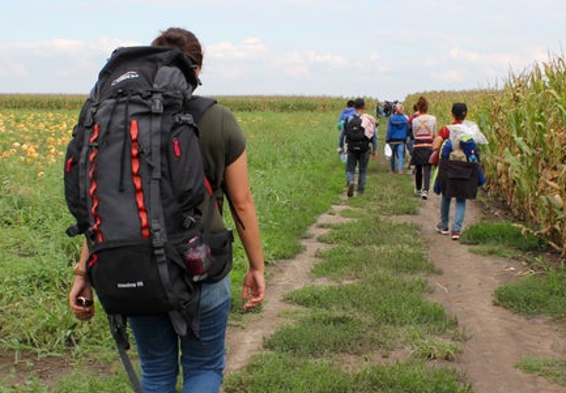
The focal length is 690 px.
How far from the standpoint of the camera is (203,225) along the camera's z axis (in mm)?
2859

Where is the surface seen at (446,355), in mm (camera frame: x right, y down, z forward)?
(1229, 1199, 5098)

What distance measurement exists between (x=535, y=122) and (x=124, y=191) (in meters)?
8.49

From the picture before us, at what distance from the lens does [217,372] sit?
3.20 metres

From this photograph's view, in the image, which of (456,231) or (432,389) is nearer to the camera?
(432,389)

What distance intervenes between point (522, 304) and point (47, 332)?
4.24 metres

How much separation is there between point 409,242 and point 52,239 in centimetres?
445

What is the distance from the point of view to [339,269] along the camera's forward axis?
7547 millimetres

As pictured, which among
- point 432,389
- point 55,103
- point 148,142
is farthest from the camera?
point 55,103

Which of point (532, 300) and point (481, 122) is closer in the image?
point (532, 300)

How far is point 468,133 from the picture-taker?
936 cm

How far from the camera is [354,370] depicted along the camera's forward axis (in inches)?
188

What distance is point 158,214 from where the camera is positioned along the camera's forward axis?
8.43ft

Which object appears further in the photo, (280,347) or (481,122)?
(481,122)

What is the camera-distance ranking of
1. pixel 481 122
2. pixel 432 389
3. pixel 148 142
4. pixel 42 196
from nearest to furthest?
1. pixel 148 142
2. pixel 432 389
3. pixel 42 196
4. pixel 481 122

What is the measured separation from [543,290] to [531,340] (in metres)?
1.27

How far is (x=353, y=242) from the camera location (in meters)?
8.99

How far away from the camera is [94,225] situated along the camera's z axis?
264 cm

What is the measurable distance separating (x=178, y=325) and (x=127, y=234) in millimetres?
472

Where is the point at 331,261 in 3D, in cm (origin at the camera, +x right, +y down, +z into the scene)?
(56, 75, 787)

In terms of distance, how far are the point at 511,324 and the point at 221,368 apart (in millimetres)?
3653

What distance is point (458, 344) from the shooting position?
542cm

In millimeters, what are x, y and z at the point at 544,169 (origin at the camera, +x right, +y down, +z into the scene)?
(3589, -376, 9309)
